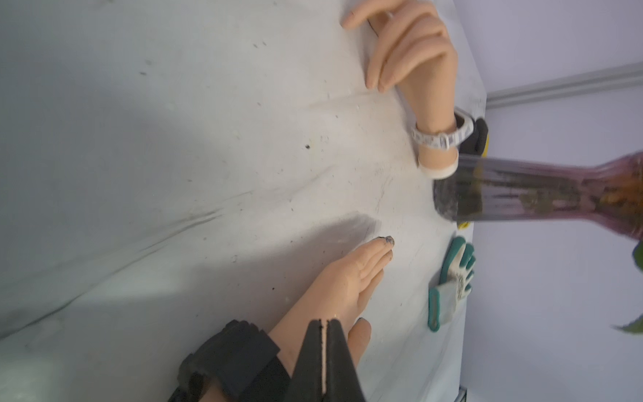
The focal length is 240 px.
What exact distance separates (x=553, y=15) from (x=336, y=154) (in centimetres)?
53.7

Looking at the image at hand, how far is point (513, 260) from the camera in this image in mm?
611

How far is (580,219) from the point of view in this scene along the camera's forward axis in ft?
0.989

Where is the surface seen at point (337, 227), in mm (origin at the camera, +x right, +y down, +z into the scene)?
(14, 22, 217)

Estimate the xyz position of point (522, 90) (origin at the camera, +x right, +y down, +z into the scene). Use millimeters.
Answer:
(528, -272, 624)

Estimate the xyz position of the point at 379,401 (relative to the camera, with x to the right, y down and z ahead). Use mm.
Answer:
(71, 226, 298)

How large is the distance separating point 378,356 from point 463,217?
9.45 inches

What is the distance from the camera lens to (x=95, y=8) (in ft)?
0.321

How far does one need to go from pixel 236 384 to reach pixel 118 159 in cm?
10.3

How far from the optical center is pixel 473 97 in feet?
1.786

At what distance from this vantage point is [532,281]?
22.92 inches

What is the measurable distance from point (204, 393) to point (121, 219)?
3.39 inches

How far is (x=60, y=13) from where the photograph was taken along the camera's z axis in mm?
92

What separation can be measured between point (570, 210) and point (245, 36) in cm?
40.4

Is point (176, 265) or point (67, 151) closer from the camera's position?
point (67, 151)

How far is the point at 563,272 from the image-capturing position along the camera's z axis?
0.549 m

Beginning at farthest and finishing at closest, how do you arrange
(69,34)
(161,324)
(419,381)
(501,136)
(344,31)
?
(501,136)
(419,381)
(344,31)
(161,324)
(69,34)

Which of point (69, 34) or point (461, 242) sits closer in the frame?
point (69, 34)

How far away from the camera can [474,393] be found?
63.0 centimetres

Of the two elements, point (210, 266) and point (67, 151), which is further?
point (210, 266)

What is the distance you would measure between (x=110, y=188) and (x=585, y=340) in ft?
2.687

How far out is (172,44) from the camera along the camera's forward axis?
0.387 feet

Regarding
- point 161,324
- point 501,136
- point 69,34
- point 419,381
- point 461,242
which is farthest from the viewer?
point 501,136
